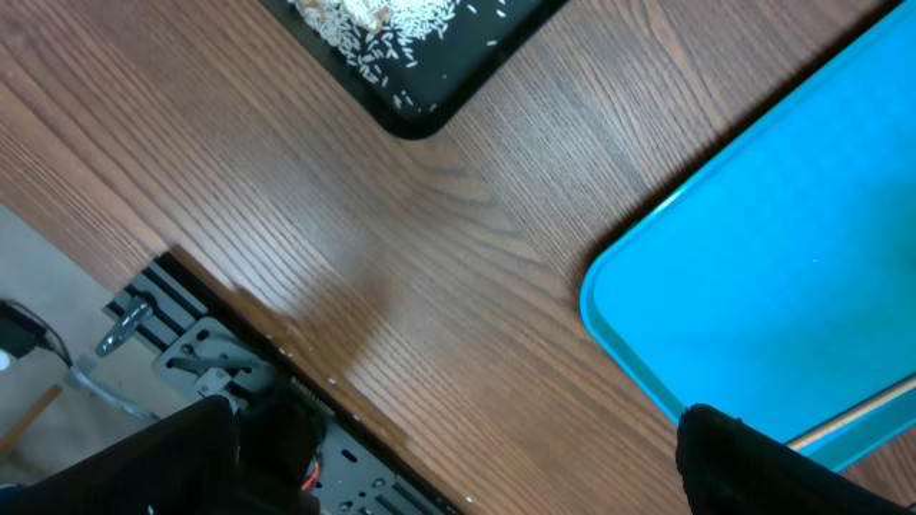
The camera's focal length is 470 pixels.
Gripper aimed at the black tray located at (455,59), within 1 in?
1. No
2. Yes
1
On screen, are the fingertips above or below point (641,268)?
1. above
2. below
2
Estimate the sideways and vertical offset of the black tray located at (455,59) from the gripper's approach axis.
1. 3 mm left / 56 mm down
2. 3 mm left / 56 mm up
2
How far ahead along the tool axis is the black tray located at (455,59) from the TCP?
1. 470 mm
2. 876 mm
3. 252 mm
3
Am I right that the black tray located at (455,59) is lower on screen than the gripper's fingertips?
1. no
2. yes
1
